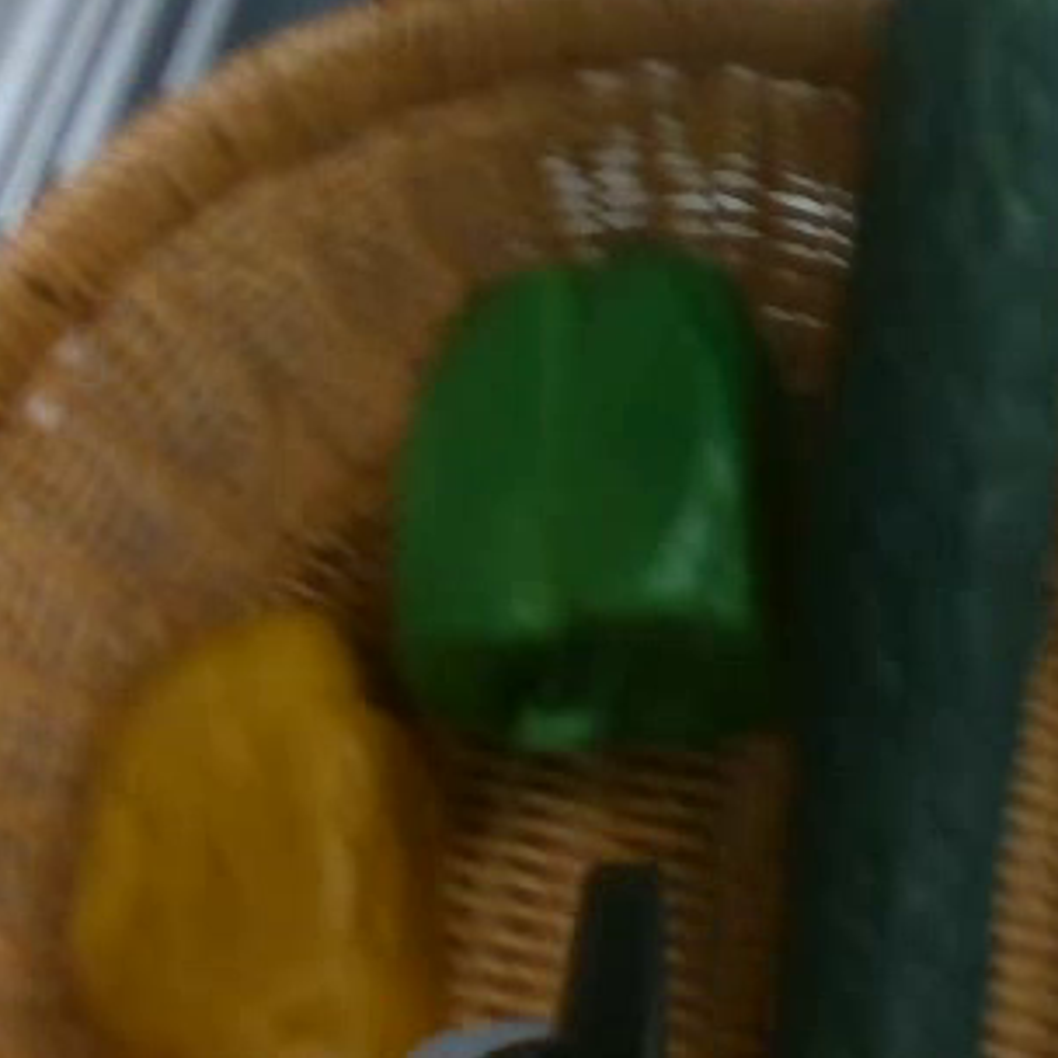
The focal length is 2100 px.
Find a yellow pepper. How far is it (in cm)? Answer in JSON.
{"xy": [259, 864], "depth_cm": 33.4}
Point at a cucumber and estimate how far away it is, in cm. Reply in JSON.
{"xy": [955, 516], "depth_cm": 31.0}
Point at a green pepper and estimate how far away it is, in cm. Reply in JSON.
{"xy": [589, 509], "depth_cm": 33.3}
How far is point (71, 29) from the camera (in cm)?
54.1
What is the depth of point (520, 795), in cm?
38.4
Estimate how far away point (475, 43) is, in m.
0.367
